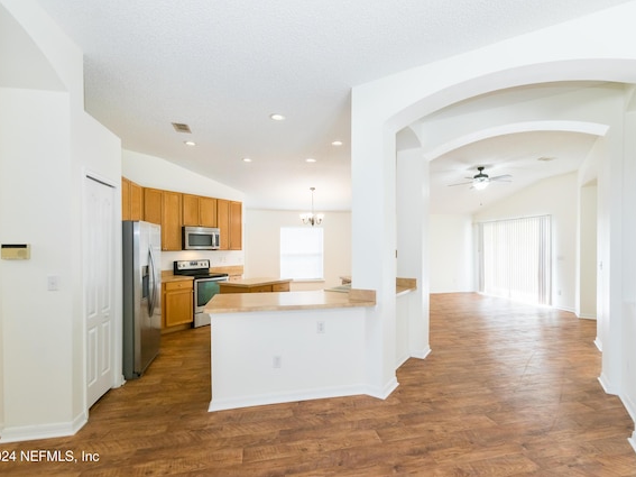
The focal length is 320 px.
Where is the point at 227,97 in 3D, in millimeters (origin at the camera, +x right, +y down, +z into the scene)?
(-880, -1386, 3141)

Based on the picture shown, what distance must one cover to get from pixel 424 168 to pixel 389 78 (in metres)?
1.53

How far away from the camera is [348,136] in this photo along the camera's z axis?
415 cm

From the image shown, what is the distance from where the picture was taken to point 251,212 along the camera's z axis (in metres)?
8.67

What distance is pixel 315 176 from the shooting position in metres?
6.28

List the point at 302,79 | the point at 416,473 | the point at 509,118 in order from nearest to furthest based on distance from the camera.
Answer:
the point at 416,473
the point at 302,79
the point at 509,118

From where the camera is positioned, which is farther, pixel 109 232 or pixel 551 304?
pixel 551 304

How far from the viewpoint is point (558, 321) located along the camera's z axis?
563 centimetres

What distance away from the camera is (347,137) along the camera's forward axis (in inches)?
165

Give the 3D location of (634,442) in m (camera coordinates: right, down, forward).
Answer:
(2.16, 1.39, 2.04)

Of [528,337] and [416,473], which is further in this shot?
[528,337]

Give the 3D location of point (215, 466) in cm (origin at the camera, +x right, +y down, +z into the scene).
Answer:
(-63, 143, 202)

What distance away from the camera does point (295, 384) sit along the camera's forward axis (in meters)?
2.86

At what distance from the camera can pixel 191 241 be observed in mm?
5775

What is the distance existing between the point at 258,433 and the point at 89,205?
2338mm

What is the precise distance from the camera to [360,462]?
2.00 metres

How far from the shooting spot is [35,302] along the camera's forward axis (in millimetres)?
2391

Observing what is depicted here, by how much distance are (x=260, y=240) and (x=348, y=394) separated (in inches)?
246

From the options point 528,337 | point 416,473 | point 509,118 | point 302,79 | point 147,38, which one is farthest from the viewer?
point 528,337

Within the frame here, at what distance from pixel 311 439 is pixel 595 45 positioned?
3277mm

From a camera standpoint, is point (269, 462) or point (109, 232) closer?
point (269, 462)

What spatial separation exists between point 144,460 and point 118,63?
294cm

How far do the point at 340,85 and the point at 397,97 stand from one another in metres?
0.55
